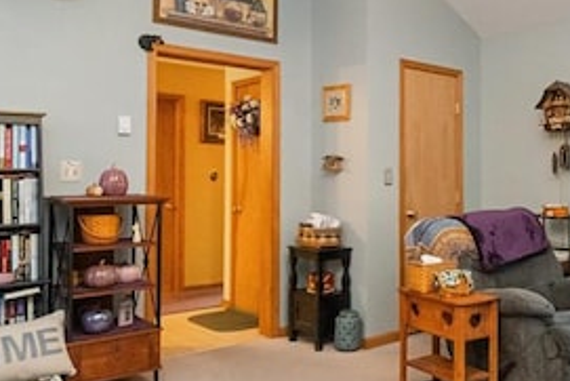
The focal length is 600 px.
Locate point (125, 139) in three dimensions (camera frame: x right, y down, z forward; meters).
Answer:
(-0.97, -0.32, 4.23)

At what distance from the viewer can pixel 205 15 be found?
14.8 ft

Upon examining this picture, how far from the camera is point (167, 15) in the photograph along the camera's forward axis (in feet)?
14.3

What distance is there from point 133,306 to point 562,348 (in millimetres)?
2520

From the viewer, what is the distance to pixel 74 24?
4066 millimetres

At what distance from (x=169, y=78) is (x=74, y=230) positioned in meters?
3.13

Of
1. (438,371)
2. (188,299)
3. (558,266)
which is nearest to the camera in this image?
(438,371)

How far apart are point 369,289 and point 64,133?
2.23 meters

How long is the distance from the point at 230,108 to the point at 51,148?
6.28 feet

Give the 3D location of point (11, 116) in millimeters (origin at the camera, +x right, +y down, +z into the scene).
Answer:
(-1357, -373, 3549)

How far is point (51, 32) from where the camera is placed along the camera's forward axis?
3.99m

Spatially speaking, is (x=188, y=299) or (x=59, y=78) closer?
(x=59, y=78)

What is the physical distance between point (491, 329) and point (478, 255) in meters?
0.62

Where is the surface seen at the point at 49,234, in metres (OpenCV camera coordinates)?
(-1.27, 0.26, 3.78)

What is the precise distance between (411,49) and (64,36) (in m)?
2.38

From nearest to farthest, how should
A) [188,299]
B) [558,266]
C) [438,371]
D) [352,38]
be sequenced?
[438,371] < [558,266] < [352,38] < [188,299]

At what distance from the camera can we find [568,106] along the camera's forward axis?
419 centimetres

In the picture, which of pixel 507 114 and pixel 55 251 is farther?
pixel 507 114

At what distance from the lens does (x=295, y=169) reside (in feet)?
16.1

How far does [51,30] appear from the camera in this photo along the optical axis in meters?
3.99

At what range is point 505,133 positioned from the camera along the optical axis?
491 cm

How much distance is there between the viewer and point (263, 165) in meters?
5.00

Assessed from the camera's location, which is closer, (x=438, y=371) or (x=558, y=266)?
(x=438, y=371)
